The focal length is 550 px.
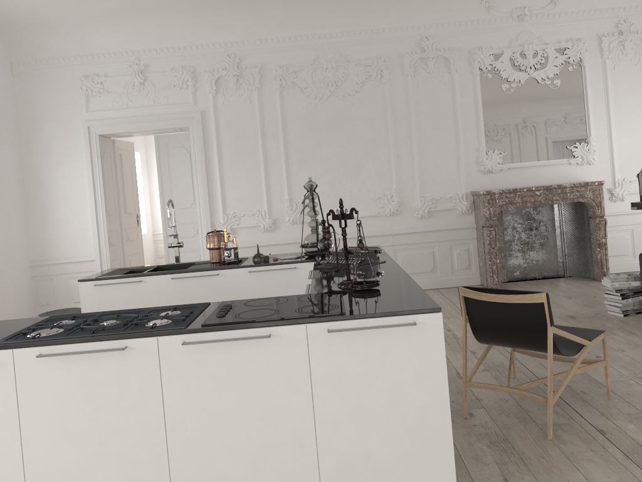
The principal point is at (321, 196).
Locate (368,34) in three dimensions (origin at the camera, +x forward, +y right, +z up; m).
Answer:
(7.26, 0.63, 2.12)

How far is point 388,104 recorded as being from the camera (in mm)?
7258

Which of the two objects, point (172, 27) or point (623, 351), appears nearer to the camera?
point (623, 351)

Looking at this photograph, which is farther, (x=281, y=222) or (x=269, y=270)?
(x=281, y=222)

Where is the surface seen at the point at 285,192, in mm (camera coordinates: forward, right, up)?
(7294, -466, 56)

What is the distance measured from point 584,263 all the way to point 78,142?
22.3 feet

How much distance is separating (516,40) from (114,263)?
6.17m

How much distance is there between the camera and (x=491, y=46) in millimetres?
7270

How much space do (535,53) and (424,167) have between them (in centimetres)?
208

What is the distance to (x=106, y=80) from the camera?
7296 millimetres

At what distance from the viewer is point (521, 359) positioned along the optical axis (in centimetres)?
424

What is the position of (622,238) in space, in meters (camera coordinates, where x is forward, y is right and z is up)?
(7.26, 3.96, -0.54)

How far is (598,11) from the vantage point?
7.22m

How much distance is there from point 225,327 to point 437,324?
90cm

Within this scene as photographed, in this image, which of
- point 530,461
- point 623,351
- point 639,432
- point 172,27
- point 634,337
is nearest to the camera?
point 530,461

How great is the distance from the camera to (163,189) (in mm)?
7884

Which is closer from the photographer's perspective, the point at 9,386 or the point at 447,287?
the point at 9,386

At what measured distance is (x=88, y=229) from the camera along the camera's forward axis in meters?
7.33

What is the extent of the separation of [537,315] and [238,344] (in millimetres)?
1707

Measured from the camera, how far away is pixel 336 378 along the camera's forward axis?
234 centimetres

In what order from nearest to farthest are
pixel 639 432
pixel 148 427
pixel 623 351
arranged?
pixel 148 427, pixel 639 432, pixel 623 351

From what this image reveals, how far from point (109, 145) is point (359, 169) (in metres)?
3.52

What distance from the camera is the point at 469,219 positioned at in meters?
7.30
